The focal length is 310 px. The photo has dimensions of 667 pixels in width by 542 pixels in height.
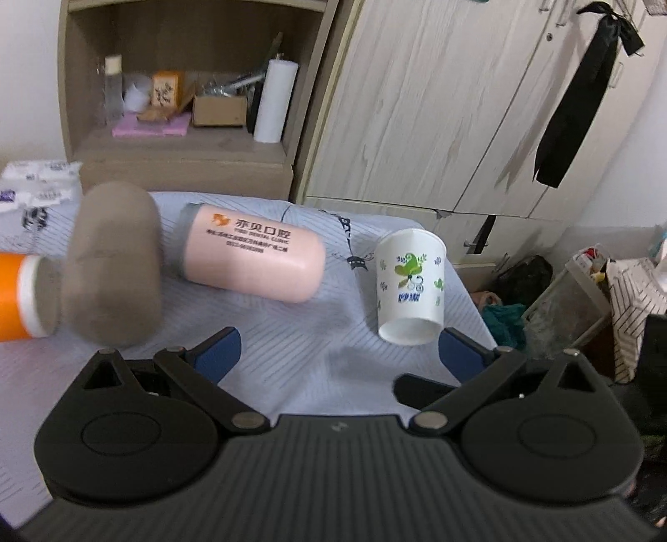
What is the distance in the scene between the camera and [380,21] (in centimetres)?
38.5

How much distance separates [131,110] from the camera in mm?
560

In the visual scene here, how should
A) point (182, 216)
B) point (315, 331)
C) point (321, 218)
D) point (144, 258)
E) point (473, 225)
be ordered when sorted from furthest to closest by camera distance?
point (473, 225) > point (321, 218) > point (315, 331) > point (182, 216) > point (144, 258)

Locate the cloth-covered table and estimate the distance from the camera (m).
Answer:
(300, 333), 0.236 m

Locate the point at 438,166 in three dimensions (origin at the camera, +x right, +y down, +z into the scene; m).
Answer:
(0.220, -0.198, 0.635)

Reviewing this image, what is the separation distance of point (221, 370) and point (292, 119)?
0.561m

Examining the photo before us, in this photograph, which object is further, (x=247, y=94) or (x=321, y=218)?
(x=247, y=94)

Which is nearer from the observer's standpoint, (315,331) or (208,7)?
(315,331)

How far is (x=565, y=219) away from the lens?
1.011 metres

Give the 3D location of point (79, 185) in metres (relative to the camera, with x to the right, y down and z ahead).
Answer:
(-0.528, -0.146, 0.459)

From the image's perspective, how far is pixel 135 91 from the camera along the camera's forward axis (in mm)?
542

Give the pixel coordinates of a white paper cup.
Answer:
(409, 288)

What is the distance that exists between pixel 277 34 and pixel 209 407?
0.815 meters

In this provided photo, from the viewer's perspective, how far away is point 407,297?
9.19 inches

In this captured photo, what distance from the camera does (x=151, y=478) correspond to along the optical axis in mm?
37

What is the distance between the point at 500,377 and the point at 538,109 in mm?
763

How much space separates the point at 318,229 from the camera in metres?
0.326

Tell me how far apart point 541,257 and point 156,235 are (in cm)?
131.5

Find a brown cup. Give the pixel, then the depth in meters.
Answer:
[112,267], 0.147 meters

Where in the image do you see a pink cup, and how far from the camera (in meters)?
(255, 255), 0.214 meters

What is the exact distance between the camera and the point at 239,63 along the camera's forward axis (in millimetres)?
656
